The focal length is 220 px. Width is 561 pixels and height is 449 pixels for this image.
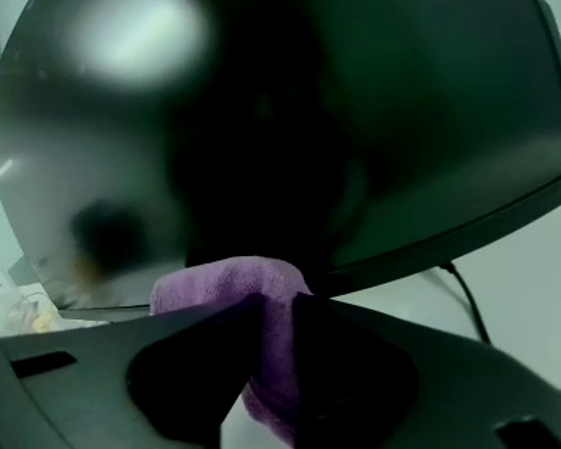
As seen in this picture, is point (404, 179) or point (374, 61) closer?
point (374, 61)

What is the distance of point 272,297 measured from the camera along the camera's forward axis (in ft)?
0.372

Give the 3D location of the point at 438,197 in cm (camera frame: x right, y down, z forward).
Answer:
(8.0, -1.1, 9.6)

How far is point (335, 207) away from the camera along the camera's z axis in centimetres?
10.5

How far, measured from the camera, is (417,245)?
109 mm

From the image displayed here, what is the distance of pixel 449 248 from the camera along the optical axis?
4.16 inches

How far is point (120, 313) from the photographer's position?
0.186 m

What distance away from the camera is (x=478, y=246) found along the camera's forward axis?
4.04 inches

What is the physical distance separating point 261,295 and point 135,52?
0.457ft

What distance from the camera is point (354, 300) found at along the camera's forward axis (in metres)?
0.247

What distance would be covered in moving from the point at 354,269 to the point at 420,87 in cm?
9.7

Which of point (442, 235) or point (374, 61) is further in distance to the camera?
point (442, 235)

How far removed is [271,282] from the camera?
0.115m

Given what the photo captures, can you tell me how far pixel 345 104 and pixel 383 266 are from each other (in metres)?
0.088

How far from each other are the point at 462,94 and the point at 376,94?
0.042m

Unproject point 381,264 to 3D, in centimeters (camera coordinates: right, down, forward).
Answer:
(5.6, 2.3, 11.6)

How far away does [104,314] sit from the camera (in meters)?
0.191

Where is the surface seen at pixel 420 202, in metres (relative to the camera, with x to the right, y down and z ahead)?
(0.070, -0.009, 0.098)

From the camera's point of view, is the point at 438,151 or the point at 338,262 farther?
the point at 338,262

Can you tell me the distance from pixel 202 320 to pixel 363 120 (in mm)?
102

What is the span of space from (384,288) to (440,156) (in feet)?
0.623
